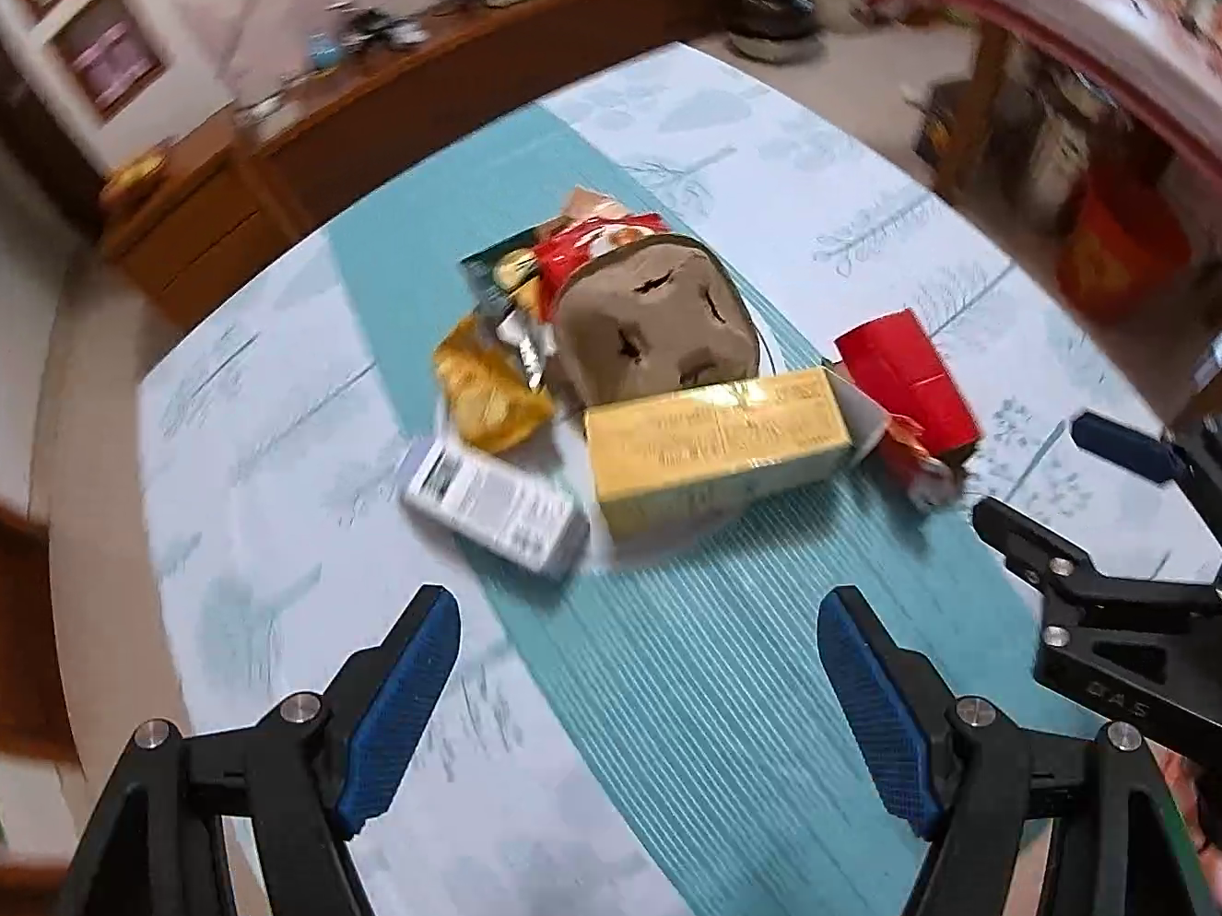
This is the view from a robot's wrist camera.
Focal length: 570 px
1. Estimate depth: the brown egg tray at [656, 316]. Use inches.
9.9 in
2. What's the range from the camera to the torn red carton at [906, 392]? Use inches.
9.8 in
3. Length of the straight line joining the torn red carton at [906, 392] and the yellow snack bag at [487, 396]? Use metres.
0.213 m
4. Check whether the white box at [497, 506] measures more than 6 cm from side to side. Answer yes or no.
No
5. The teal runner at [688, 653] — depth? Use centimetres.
25.5 cm
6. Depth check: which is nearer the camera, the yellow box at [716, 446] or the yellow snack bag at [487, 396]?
The yellow box
